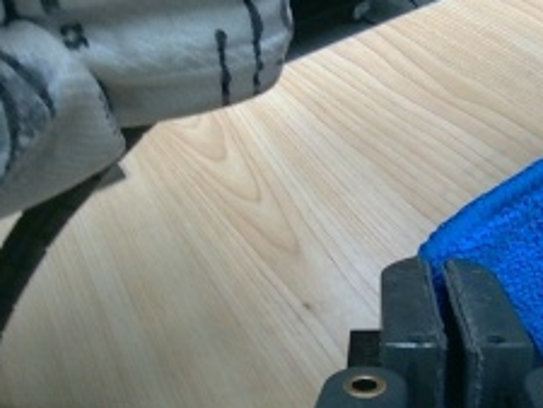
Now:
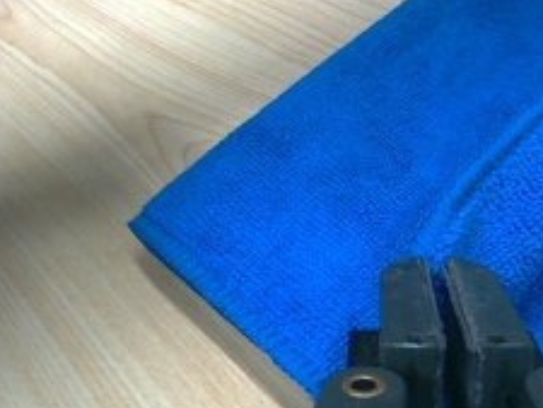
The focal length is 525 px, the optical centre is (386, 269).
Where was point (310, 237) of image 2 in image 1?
out of view
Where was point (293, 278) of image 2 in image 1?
out of view
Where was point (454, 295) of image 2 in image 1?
on the gripper
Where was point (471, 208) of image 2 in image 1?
moved
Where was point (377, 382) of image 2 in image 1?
on the gripper
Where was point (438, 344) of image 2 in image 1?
on the gripper
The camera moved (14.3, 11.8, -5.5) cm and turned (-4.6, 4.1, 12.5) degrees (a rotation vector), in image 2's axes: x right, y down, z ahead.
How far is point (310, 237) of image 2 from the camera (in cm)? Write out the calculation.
Same point in image 1: out of view, so can't triangulate
Estimated depth ≈ 15.2 cm
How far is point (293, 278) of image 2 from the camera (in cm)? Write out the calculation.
Same point in image 1: out of view, so can't triangulate
Estimated depth ≈ 14.1 cm
